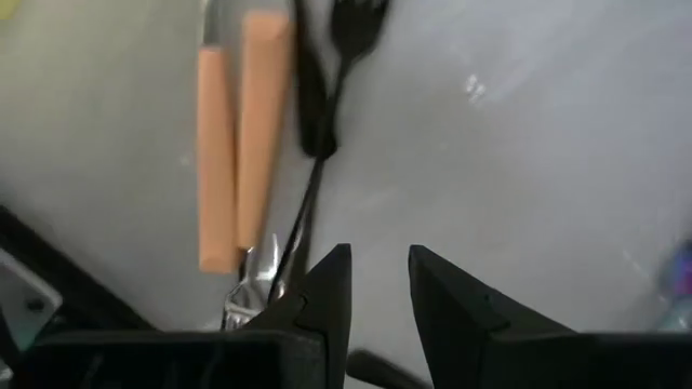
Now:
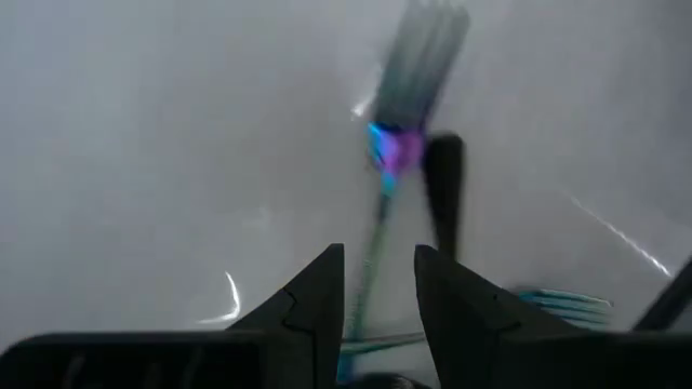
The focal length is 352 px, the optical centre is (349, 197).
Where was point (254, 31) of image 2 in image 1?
[623, 149]
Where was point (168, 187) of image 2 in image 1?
[493, 244]
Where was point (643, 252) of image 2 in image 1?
out of view
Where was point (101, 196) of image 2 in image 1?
[440, 236]
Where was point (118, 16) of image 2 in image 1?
[525, 114]
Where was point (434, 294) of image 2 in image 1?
on the gripper
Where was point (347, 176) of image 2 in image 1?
[636, 274]
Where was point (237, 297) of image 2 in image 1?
hidden
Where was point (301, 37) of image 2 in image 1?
[658, 162]
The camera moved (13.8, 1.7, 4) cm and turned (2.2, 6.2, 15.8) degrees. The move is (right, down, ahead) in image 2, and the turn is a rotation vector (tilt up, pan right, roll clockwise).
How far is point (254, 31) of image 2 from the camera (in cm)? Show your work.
Match in image 1: (623, 149)
Lens distortion: small
Without the rotation = (623, 149) rotated by (-2.2, -6.2, -15.8) degrees = (546, 103)
Shift in x = 546 - 254 = 292 px
Pixels from centre = 546 - 349 = 197 px
Depth = (focal length × move right - pixels from centre × move ahead) / shift = (352 × 13.8 - 197 × 4) / 292 = (4857.6 - 788) / 292 = 4069.6 / 292 = 13.9 cm
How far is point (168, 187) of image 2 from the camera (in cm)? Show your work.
Match in image 1: (493, 244)
Lens distortion: small
Without the rotation = (493, 244) rotated by (-2.2, -6.2, -15.8) degrees = (460, 221)
Shift in x = 460 - 168 = 292 px
Pixels from centre = 460 - 349 = 111 px
Depth = (focal length × move right - pixels from centre × move ahead) / shift = (352 × 13.8 - 111 × 4) / 292 = (4857.6 - 444) / 292 = 4413.6 / 292 = 15.1 cm
